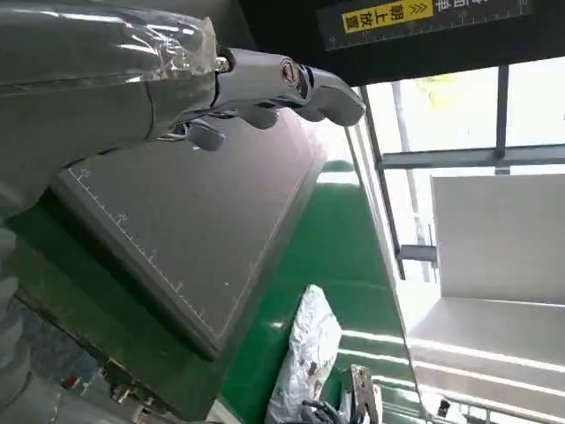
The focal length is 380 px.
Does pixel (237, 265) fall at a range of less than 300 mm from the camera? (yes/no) no
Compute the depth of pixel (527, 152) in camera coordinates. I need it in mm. ~2590 mm
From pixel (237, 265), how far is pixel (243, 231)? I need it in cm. ~4.2 cm
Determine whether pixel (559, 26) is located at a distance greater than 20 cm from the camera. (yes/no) yes
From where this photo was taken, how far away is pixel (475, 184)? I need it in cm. ~261.2 cm
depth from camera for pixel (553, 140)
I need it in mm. ~2518 mm
